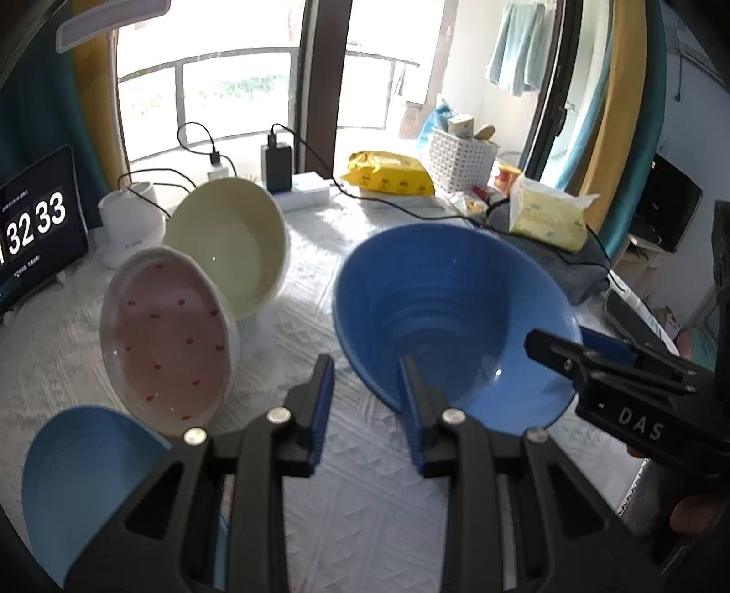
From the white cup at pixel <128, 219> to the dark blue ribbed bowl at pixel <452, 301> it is 40 cm.
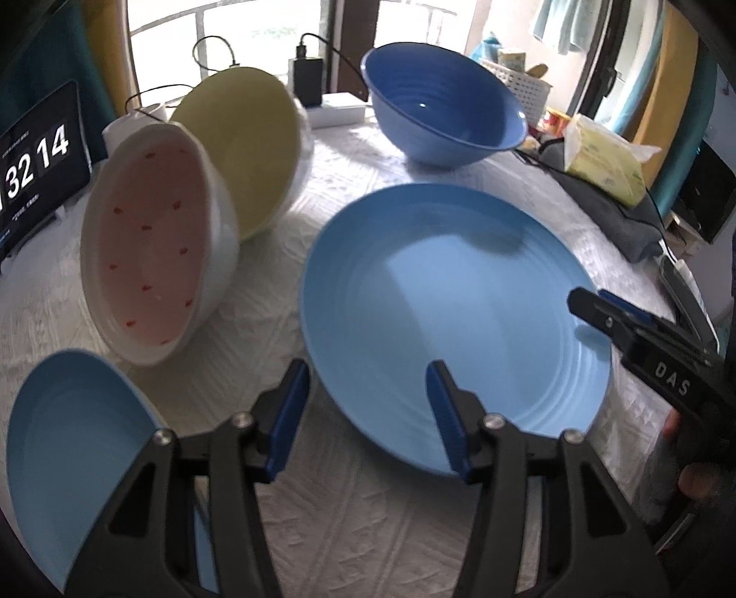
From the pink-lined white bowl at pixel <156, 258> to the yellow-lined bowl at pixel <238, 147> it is 9 cm.
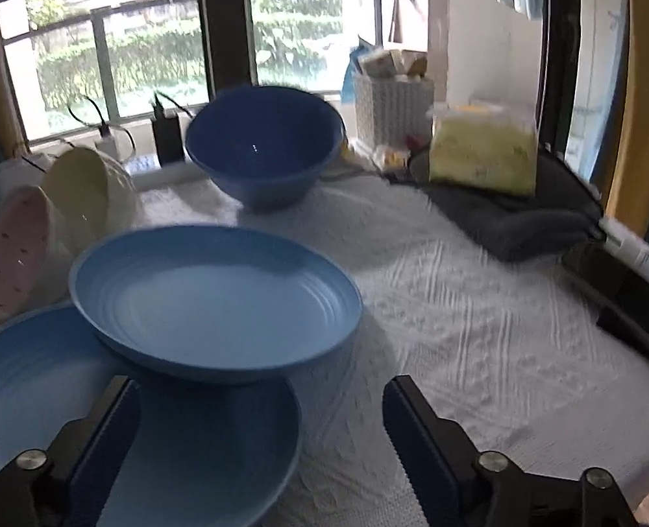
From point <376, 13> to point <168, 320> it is 231 cm.
